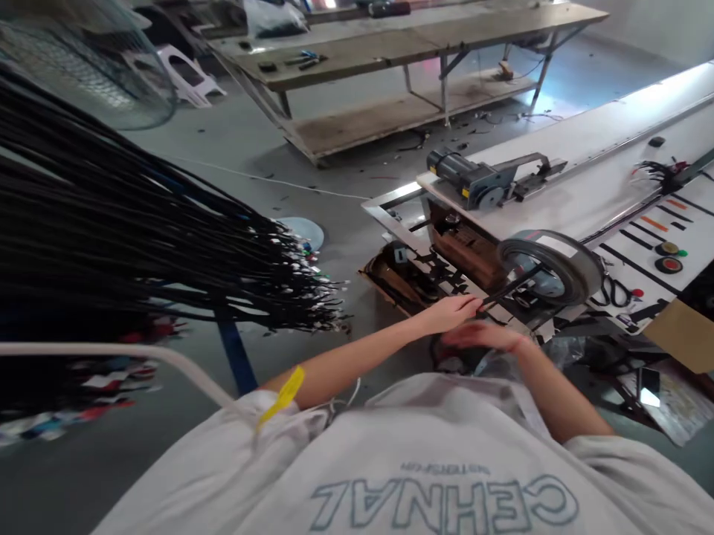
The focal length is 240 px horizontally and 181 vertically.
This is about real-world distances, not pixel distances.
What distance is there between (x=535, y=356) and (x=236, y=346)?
0.951 metres

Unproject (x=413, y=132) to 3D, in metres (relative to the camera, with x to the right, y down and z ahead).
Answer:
(0.466, -1.599, 2.091)

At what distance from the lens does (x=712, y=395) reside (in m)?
0.479

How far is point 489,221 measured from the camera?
56.1 centimetres

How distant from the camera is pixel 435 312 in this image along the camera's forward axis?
0.360m

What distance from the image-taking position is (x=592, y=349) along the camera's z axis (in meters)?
0.874

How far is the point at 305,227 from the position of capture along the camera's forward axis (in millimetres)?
1840

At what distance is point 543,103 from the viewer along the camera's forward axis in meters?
1.784

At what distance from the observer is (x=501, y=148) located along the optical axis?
0.750 meters

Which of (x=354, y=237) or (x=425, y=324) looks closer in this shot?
(x=425, y=324)

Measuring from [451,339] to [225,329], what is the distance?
0.808m

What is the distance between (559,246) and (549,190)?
42.9cm

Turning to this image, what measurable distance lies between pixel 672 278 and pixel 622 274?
0.140 metres

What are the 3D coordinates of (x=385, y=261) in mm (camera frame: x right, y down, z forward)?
(124, -34, 1119)

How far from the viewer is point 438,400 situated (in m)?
0.373

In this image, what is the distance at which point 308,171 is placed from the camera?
2.221 m

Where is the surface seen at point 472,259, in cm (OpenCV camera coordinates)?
(38.1, -3.7, 75.2)

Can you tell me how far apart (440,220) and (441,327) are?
2.044 feet

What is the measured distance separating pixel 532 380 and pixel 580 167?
32.32 inches

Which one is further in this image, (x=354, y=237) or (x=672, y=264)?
(x=354, y=237)
